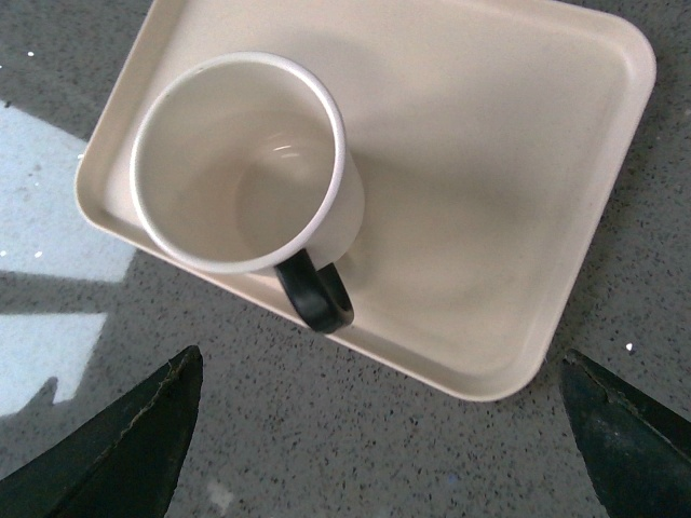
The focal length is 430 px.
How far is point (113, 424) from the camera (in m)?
0.07
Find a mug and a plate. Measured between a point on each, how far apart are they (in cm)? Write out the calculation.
Mug: at (243, 163), depth ≈ 25.5 cm
Plate: at (518, 216), depth ≈ 23.9 cm
Offset across the image ≈ 16.1 cm
Depth offset = 25.5 - 23.9 = 1.6 cm
Total distance = sqrt(offset across the image^2 + depth offset^2) = sqrt(16.1^2 + 1.6^2) = 16.2 cm
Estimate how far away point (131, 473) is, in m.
0.07
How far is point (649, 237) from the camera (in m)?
0.23
